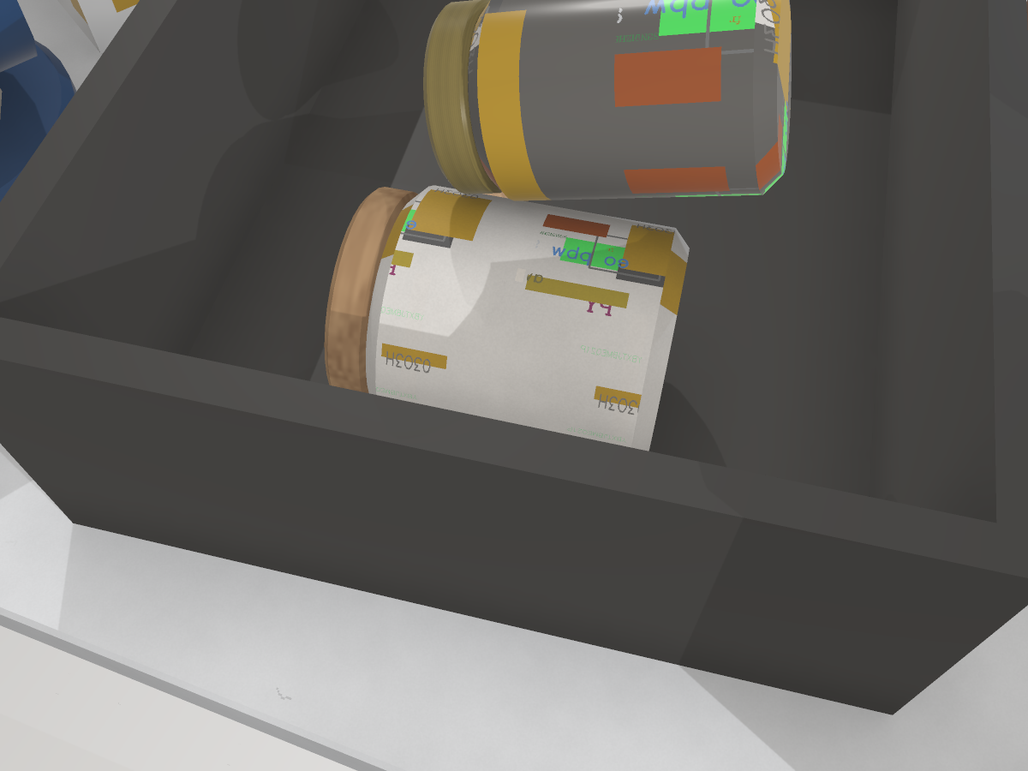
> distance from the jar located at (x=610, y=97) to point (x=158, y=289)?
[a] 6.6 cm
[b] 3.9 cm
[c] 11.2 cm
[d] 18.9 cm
[d]
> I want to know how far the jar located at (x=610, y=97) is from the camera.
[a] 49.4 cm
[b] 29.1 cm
[b]
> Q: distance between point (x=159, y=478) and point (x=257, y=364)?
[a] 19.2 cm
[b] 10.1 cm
[b]
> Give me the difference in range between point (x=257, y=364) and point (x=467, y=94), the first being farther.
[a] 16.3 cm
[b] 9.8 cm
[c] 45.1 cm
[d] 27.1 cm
[b]
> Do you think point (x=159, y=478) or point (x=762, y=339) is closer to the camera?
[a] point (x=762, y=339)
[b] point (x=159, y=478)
[b]
